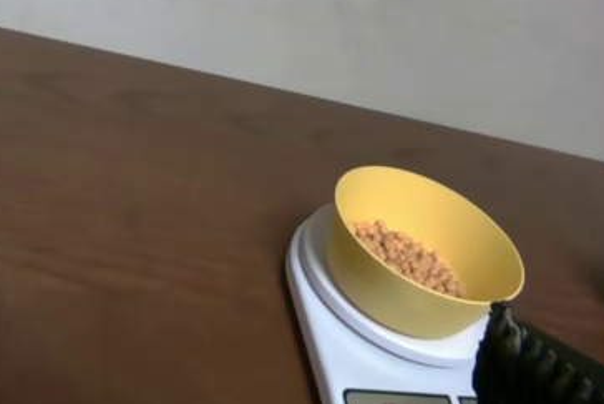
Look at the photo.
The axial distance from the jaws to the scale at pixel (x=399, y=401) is 0.13 metres.
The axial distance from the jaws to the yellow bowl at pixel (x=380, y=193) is 0.25 metres.
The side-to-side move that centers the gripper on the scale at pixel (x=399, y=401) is 0.09 metres to the right.
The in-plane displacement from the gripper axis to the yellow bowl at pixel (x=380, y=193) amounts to 0.10 metres to the right and 0.11 metres down.
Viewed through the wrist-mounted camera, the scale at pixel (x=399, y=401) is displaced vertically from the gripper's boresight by 0.17 metres down.
